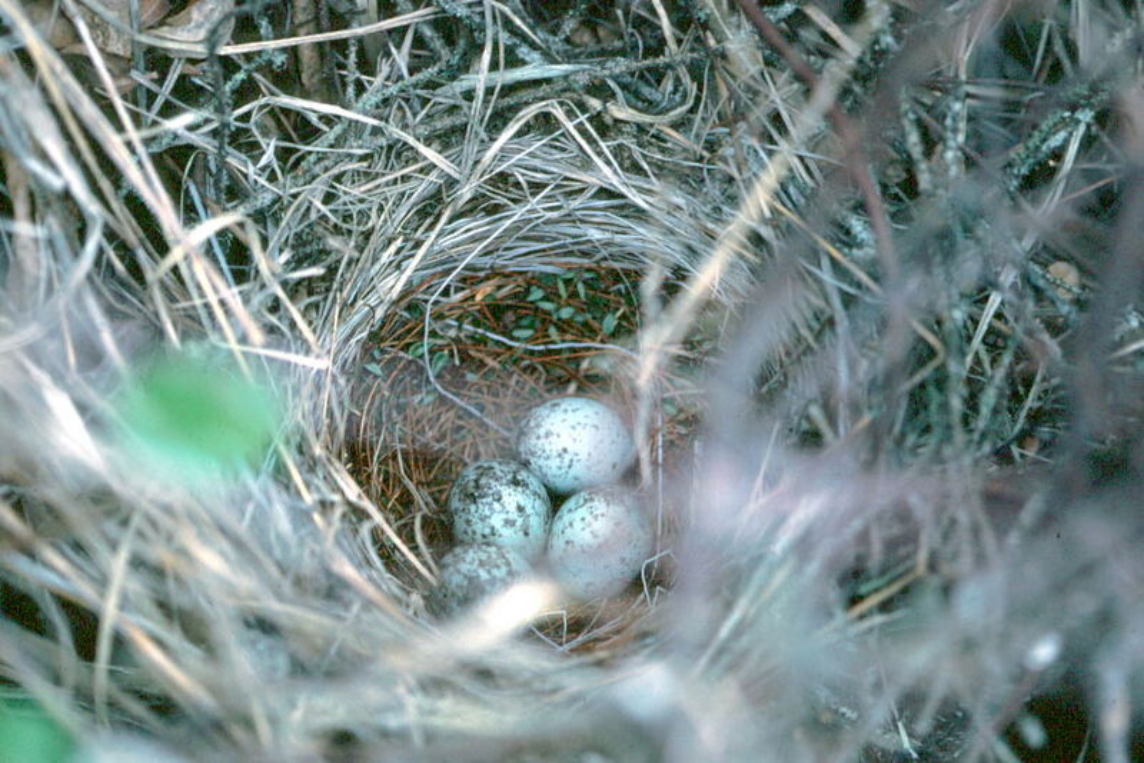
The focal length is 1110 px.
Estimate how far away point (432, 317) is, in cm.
19.4
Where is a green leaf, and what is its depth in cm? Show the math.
Location: (198, 415)
Edges: (119, 403), (276, 426)
Size in pixels = √((276 - 119)² + (426 - 403)²) = 159 px
True size ≈ 2.1 cm
Depth = focal length · true size / size in pixels = 1110 · 2.1 / 159 = 14.7 cm
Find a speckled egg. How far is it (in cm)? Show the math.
Location: (575, 443)
Edges: (518, 436), (634, 452)
Size in pixels = √((634 - 518)² + (452 - 436)²) = 117 px
True size ≈ 2.0 cm
Depth = focal length · true size / size in pixels = 1110 · 2.0 / 117 = 19.0 cm
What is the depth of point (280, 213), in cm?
16.3
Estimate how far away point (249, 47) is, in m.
0.157
